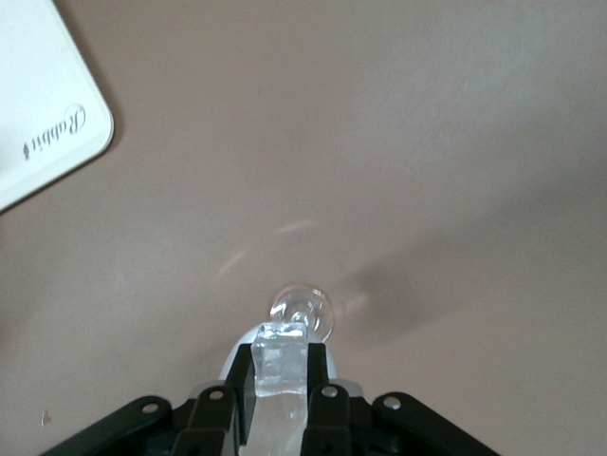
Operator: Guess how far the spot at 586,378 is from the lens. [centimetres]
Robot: 37.0 centimetres
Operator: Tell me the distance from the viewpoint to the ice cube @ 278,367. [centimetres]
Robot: 14.3 centimetres
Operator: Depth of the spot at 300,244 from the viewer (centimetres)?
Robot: 38.7 centimetres
